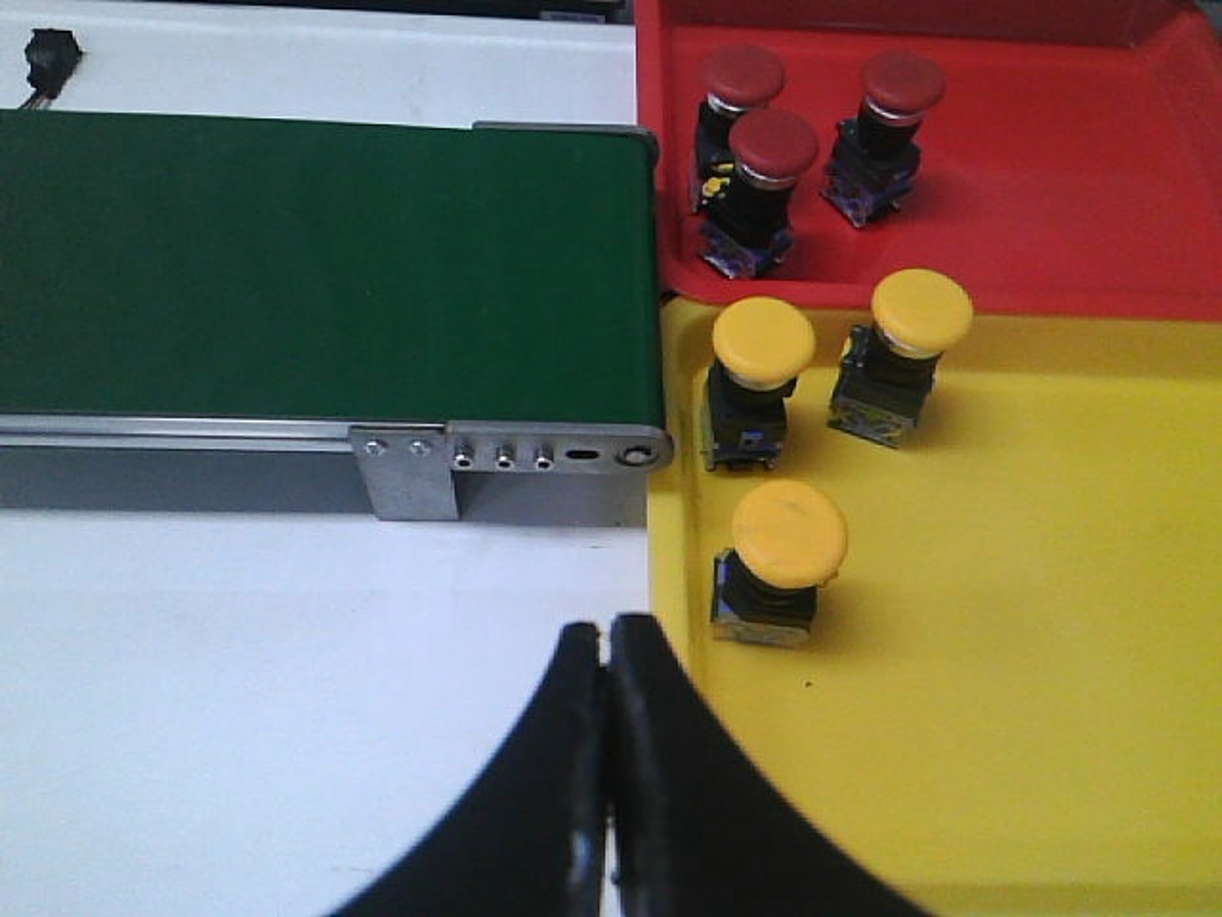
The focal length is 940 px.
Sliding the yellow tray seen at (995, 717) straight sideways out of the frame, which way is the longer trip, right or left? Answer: left
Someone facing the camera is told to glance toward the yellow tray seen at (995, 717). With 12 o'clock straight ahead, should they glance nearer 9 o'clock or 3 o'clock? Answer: 9 o'clock
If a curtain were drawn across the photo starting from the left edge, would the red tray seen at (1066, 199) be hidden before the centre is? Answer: no
